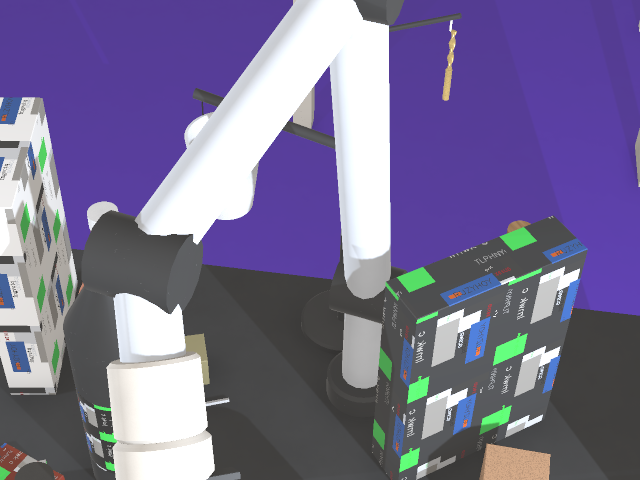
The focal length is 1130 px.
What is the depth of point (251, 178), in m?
1.234
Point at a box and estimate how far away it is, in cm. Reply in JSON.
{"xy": [32, 252], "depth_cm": 119.3}
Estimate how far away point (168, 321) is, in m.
0.812
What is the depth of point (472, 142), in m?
3.097
